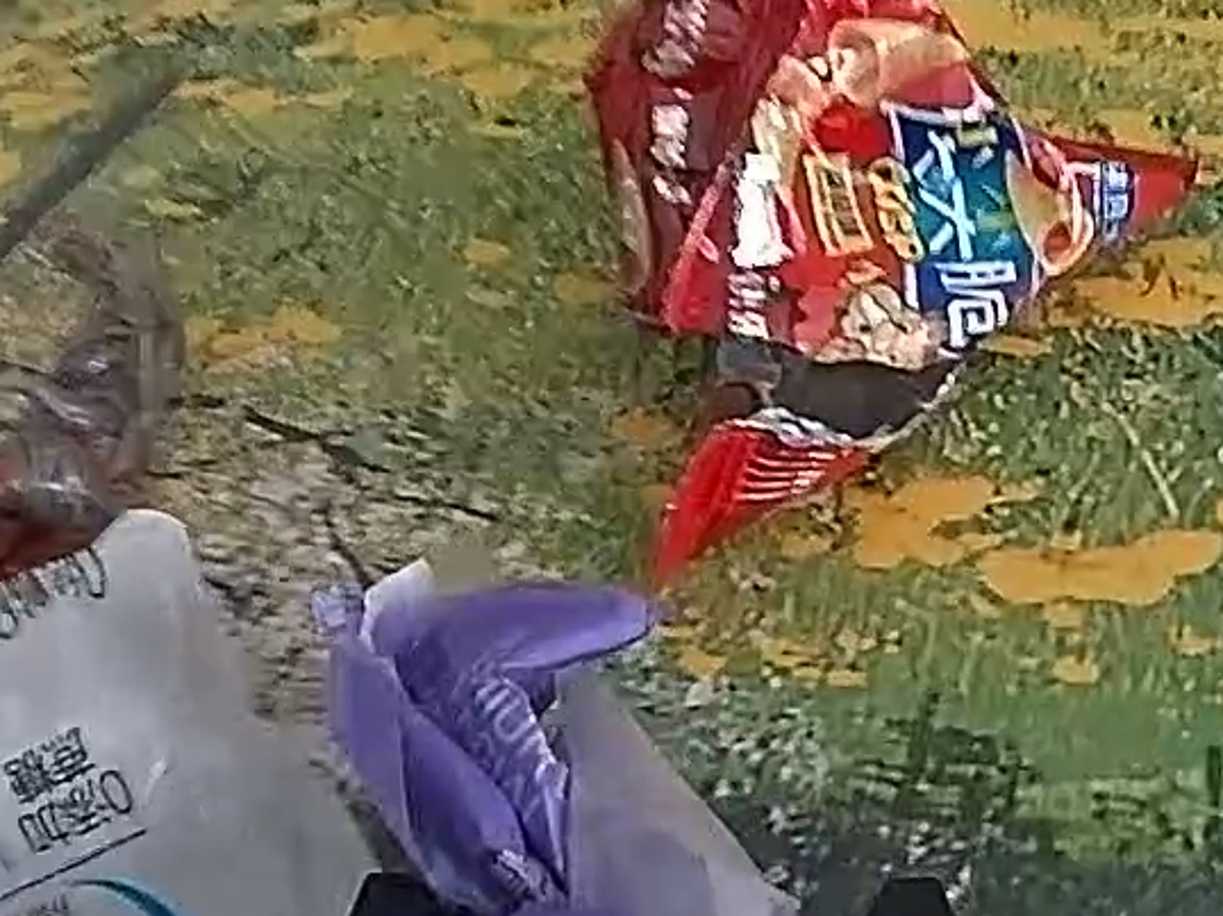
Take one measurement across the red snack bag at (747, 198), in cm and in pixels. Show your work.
Actual span ≈ 6.0 cm
Endpoints: (592, 55), (947, 383)
Apparent span = √((947 - 592)² + (383 - 55)²) = 483 px
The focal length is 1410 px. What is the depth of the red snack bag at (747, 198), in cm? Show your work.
Distance from the camera = focal length · actual span / apparent span = 1410 · 6.0 / 483 = 17.5 cm
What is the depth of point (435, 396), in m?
0.200
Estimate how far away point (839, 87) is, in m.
0.157
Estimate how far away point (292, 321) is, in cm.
22.0
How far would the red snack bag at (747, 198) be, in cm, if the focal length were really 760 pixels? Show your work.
Distance from the camera = focal length · actual span / apparent span = 760 · 6.0 / 483 = 9.4 cm
